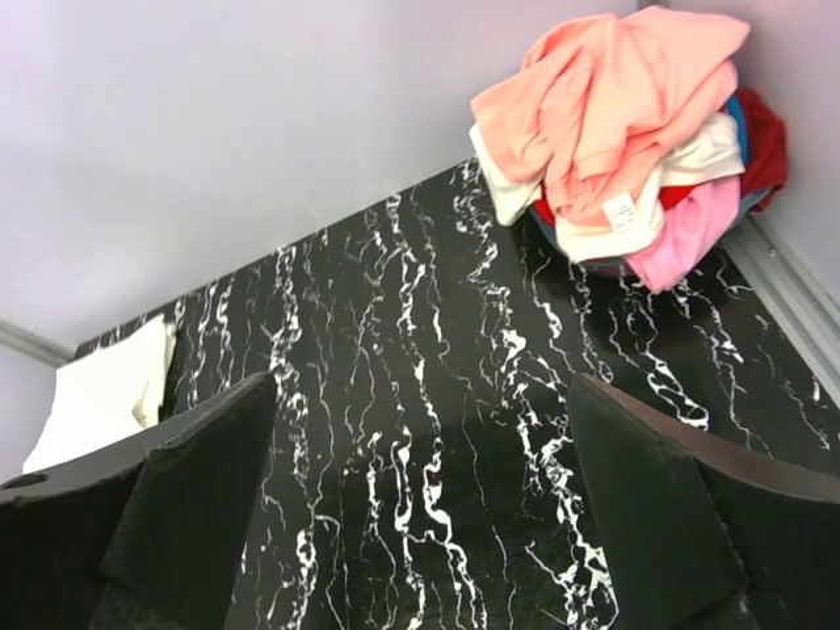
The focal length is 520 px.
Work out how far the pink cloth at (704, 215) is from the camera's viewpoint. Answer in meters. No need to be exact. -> Roughly 0.49 meters from the viewpoint.
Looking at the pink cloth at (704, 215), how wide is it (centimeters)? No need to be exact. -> Close to 5 centimeters.
